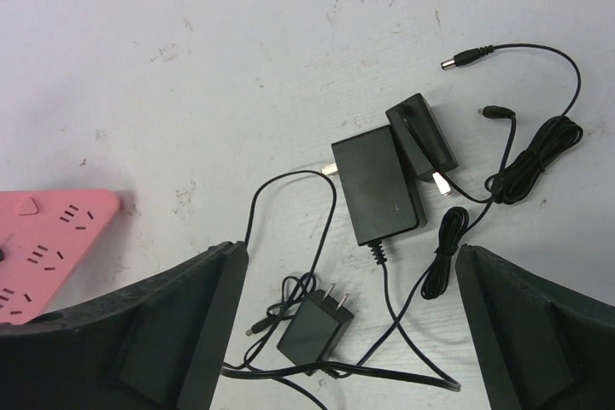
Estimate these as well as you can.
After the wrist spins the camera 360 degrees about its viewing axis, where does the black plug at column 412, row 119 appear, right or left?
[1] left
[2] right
[2] right

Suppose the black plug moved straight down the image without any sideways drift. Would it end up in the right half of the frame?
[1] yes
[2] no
[1] yes

